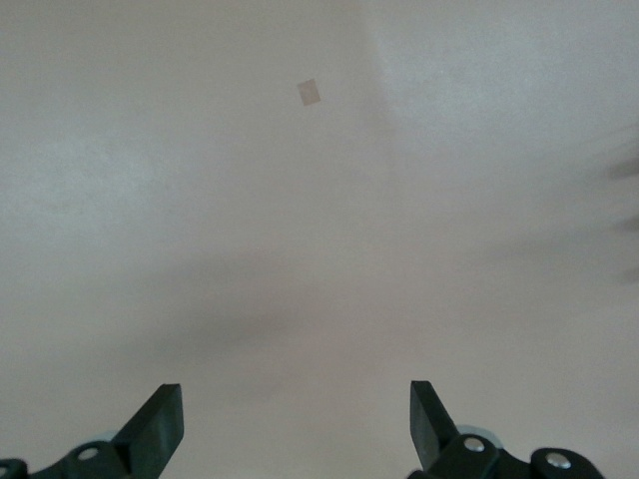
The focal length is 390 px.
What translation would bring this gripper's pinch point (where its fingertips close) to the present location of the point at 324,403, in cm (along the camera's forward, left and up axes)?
(43.2, -1.4, -18.5)

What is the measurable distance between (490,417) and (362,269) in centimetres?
31.1

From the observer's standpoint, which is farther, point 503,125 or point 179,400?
point 503,125

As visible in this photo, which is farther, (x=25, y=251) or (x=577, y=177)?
(x=25, y=251)

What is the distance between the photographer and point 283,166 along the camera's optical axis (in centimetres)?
53.2

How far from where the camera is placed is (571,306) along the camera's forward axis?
559 mm

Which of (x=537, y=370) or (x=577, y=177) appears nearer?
(x=577, y=177)

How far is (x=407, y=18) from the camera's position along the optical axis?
0.495 m

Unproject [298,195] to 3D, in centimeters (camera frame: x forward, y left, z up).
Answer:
(53.8, 3.4, 6.8)

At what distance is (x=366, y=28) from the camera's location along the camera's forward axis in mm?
497

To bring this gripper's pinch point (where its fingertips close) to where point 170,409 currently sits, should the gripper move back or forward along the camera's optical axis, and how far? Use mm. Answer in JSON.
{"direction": "back", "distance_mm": 26}

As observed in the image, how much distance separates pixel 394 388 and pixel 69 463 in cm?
54.5

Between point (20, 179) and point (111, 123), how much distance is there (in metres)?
0.157

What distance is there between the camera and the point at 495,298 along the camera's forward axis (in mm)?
560

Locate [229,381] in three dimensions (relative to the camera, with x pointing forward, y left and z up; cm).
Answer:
(59.3, 14.4, -21.2)

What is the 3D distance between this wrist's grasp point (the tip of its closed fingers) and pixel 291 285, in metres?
0.400

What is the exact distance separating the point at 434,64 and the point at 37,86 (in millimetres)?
533

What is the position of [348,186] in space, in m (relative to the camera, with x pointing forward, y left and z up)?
(0.535, -0.036, 0.080)

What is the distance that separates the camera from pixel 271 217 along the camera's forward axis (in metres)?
0.545

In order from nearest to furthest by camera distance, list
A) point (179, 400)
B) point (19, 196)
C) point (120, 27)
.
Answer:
point (179, 400), point (120, 27), point (19, 196)

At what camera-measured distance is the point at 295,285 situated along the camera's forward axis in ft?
1.845

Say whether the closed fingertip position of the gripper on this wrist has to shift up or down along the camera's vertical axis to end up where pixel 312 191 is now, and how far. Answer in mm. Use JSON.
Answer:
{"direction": "up", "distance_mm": 135}

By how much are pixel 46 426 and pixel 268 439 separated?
1.165ft

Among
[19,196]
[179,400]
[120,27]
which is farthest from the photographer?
[19,196]

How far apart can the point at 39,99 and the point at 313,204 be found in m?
0.398

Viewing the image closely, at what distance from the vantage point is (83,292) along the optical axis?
0.571 metres

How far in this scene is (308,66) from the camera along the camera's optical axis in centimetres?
50.7
